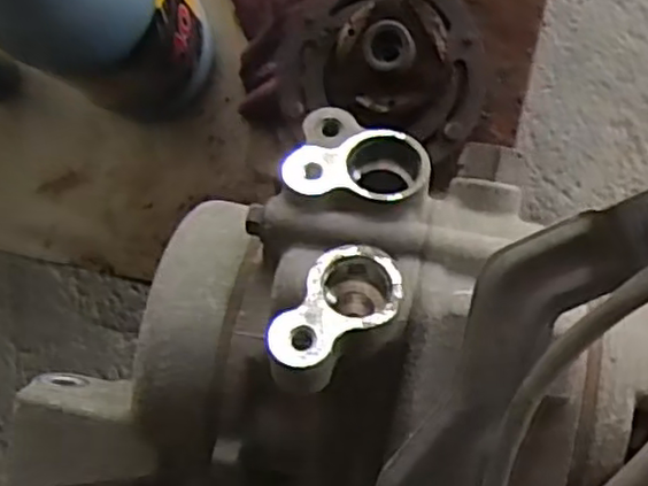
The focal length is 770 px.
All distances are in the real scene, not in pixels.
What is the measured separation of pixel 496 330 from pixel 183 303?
0.303 feet

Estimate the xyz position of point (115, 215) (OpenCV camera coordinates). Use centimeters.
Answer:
(-13.2, -1.7, 49.4)

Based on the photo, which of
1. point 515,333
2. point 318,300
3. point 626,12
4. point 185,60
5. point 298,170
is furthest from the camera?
point 626,12

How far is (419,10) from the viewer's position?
33.9 cm

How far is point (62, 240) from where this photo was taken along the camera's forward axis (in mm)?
518

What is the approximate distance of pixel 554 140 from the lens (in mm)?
1203

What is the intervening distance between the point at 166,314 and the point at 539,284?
0.340ft

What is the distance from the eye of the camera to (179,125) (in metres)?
0.50

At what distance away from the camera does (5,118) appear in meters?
0.50

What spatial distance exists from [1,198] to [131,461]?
0.35 meters

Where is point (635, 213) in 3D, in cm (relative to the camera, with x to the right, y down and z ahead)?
(5.5, -0.5, 13.8)

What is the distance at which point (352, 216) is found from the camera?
0.659 ft

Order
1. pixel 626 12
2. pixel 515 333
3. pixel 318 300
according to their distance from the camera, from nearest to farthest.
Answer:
pixel 515 333 → pixel 318 300 → pixel 626 12

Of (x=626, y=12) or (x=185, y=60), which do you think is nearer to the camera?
(x=185, y=60)

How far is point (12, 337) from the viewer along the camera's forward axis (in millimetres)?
1329

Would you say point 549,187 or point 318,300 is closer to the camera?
point 318,300

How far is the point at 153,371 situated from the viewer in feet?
0.68

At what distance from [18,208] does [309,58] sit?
0.26m

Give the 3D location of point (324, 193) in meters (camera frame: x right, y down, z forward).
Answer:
(0.000, -0.012, 0.201)

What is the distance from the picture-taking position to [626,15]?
1180 mm

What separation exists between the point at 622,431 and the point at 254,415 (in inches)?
3.75

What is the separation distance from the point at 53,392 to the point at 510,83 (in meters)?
0.23

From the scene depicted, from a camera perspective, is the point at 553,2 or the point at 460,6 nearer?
the point at 460,6
